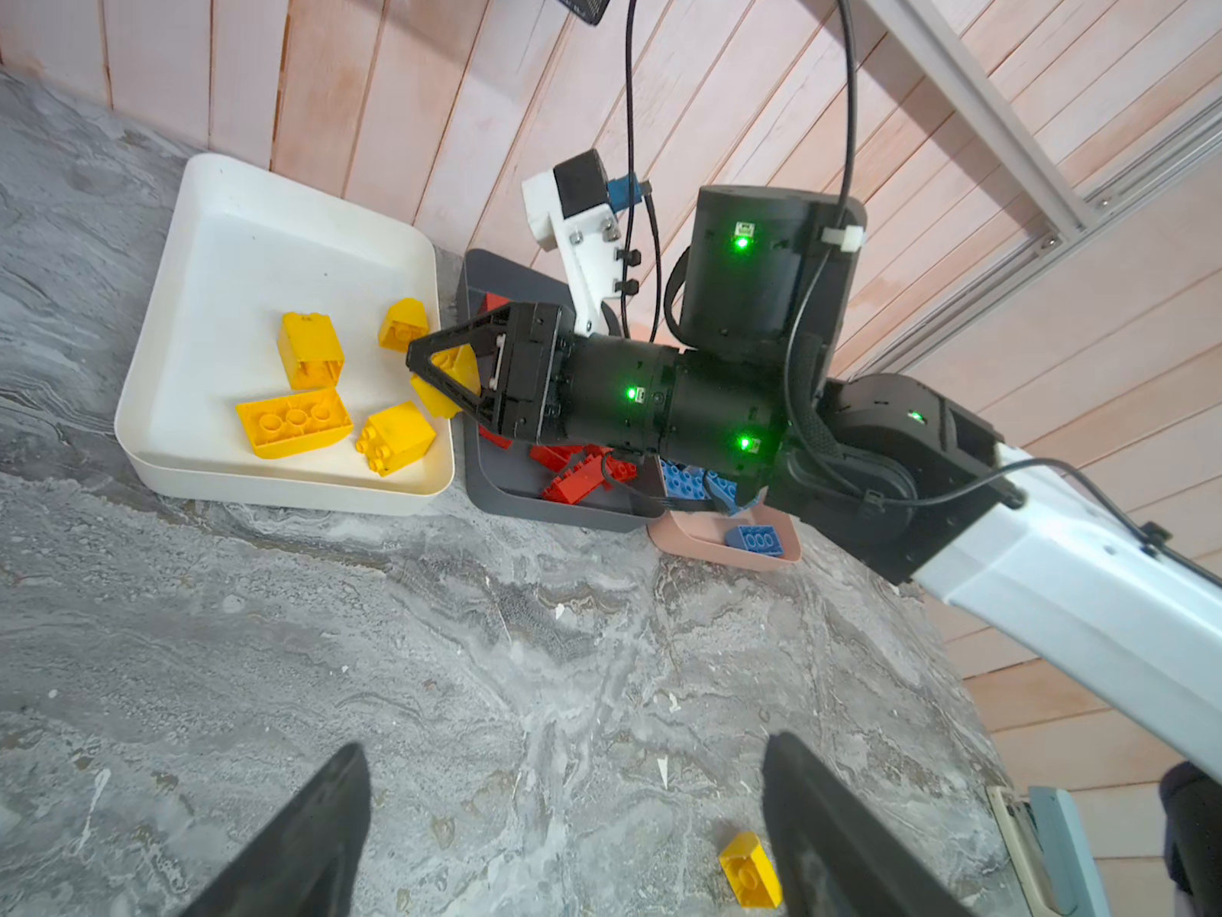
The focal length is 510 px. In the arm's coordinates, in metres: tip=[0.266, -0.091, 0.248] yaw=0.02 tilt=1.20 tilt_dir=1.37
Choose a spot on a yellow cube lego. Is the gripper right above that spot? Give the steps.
Yellow cube lego: at (396, 437)
Spot straight below the gripper: (326, 864)
Error right in the image ≈ -0.022 m (measured parallel to the ground, though from here the point appears right of the landing spot)
Error up in the image ≈ 0.227 m
Image right, in the arm's axes = (cos(yaw), sin(yaw)) = (cos(0.02), sin(0.02)) = (1.000, 0.020)
Image up, in the arm's axes = (-sin(yaw), cos(yaw)) = (-0.020, 1.000)
Move = error right * image right + error up * image up = -0.022 * (1.000, 0.020) + 0.227 * (-0.020, 1.000) = (-0.027, 0.227) m
Goal = tip + move = (0.266, -0.091) + (-0.027, 0.227) = (0.239, 0.136) m
Distance to move = sqrt((-0.027)^2 + 0.227^2) = 0.229 m
Lined up (within 0.02 m)? 0.229 >= 0.02, so no
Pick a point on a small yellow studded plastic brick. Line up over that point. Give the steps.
Small yellow studded plastic brick: at (406, 322)
Spot straight below the gripper: (326, 864)
Error right in the image ≈ -0.036 m (measured parallel to the ground, though from here the point appears right of the landing spot)
Error up in the image ≈ 0.337 m
Image right, in the arm's axes = (cos(yaw), sin(yaw)) = (cos(0.02), sin(0.02)) = (1.000, 0.020)
Image up, in the arm's axes = (-sin(yaw), cos(yaw)) = (-0.020, 1.000)
Move = error right * image right + error up * image up = -0.036 * (1.000, 0.020) + 0.337 * (-0.020, 1.000) = (-0.043, 0.336) m
Goal = tip + move = (0.266, -0.091) + (-0.043, 0.336) = (0.223, 0.245) m
Distance to move = sqrt((-0.043)^2 + 0.336^2) = 0.339 m
Lined up before moving (within 0.02 m)? 0.339 >= 0.02, so no
